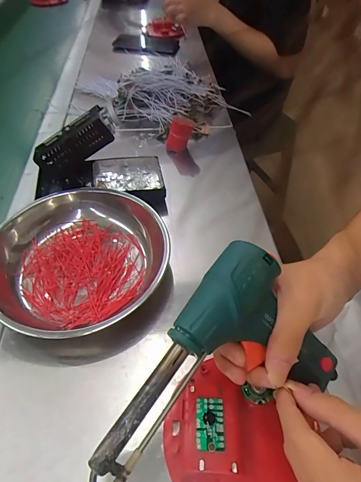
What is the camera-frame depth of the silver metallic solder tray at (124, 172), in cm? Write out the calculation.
Edge pixels: (93, 176), (161, 172)
True span parallel to the image plane ≈ 9.8 cm
Span in pixels = √((161 - 93)² + (176 - 172)²) = 68 px
Focal length ≈ 320 px
Distance from the camera = focal length × true span / span in pixels = 320 × 9.8 / 68 = 46.1 cm
